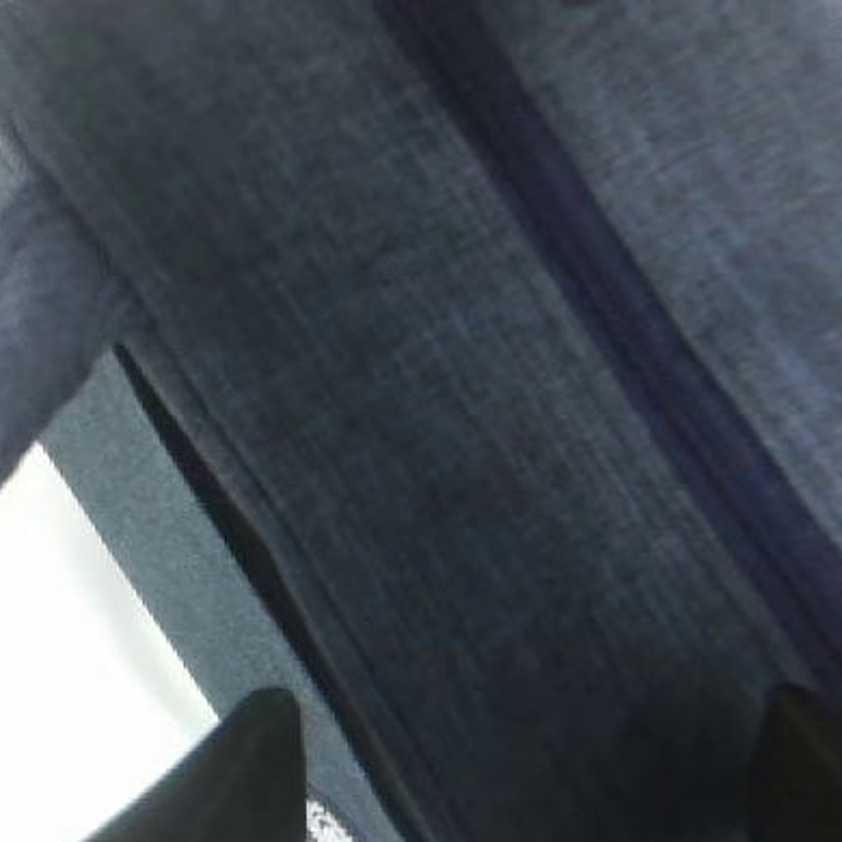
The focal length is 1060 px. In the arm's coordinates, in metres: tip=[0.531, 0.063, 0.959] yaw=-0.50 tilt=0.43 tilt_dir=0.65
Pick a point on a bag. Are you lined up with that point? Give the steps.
Bag: at (542, 387)
Going straight down, the gripper lands at: (535, 797)
Offset right in the picture ≈ -0.001 m
Offset up in the picture ≈ 0.046 m
Picture right, in the arm's axes = (cos(yaw), sin(yaw)) = (cos(-0.50), sin(-0.50)) = (0.878, -0.479)
Picture up, in the arm's axes = (-sin(yaw), cos(yaw)) = (0.479, 0.878)
Move = offset right × picture right + offset up × picture up = -0.001 × (0.878, -0.479) + 0.046 × (0.479, 0.878) = (0.021, 0.041) m
Goal = tip + move = (0.531, 0.063) + (0.021, 0.041) = (0.552, 0.104) m
Distance to move = √(0.021² + 0.041²) = 0.046 m
Lined up (within 0.02 m)? 0.046 ≥ 0.02, so no
